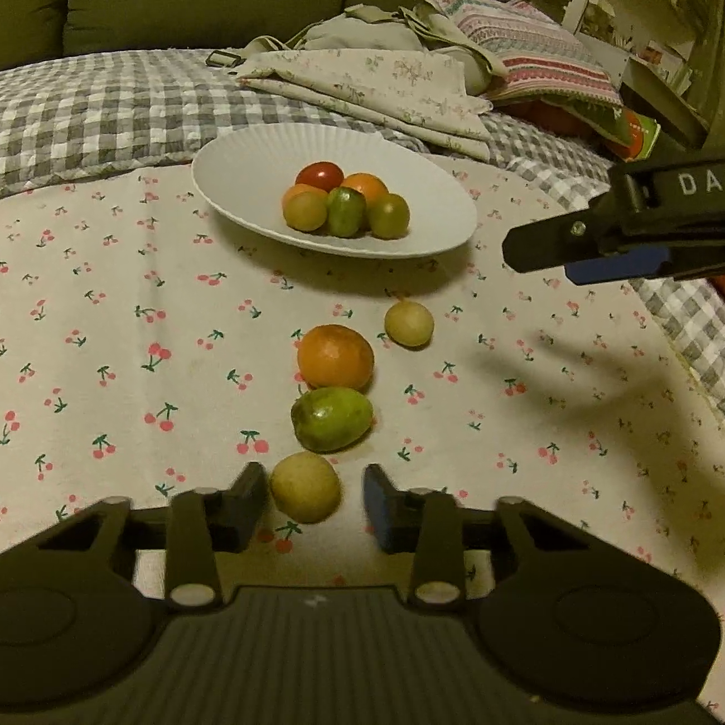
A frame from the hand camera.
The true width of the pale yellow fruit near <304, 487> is 2.6 cm.
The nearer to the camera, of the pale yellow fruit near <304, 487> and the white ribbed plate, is the pale yellow fruit.
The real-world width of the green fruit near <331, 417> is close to 3.6 cm.
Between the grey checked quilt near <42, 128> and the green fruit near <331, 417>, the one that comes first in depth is the green fruit.
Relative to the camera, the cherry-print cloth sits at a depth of 18.7 cm.
